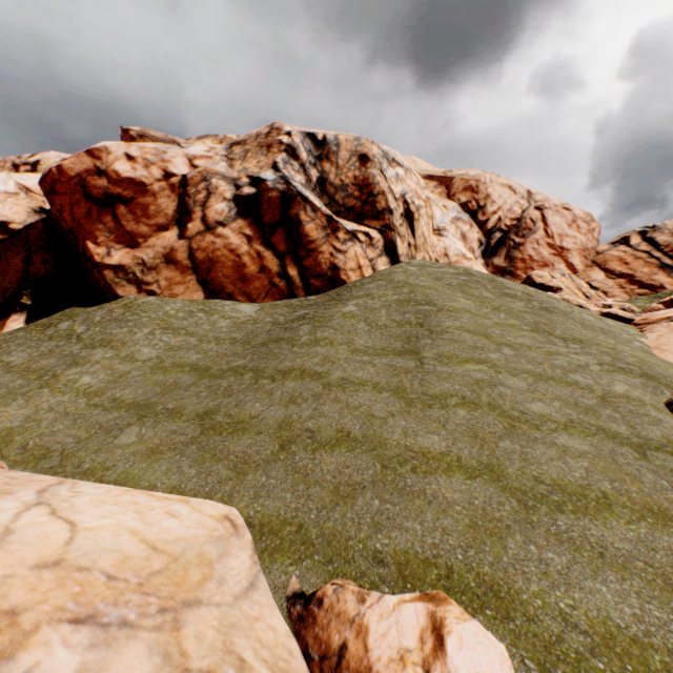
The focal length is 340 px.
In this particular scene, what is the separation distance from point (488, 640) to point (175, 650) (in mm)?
4315

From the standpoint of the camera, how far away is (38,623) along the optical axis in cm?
393

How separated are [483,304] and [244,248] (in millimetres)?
16684

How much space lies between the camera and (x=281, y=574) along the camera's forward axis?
20.5ft

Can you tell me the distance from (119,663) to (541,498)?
776 centimetres

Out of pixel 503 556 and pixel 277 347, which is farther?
pixel 277 347

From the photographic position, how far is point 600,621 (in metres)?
5.14

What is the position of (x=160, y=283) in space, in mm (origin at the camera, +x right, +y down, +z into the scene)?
(-11998, -3617, 22922)

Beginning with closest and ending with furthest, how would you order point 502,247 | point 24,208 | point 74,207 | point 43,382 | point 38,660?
point 38,660 < point 43,382 < point 74,207 < point 24,208 < point 502,247

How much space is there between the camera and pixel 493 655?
469cm

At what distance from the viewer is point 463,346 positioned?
14875 mm

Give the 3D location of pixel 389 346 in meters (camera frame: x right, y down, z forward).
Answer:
(2.43, 0.46, 15.41)

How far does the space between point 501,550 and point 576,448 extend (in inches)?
173

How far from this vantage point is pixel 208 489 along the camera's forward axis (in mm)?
8516

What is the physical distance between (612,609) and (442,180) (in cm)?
4986

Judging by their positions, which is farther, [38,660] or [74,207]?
[74,207]

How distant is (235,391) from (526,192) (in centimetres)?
5328

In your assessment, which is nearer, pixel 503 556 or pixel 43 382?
pixel 503 556

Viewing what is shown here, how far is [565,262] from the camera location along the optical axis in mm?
49625

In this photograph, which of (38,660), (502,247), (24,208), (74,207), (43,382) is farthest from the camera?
(502,247)

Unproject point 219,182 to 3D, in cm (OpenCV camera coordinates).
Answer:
(-840, -1103, 2409)

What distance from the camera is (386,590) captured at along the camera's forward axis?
580 cm

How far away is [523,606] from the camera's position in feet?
17.4
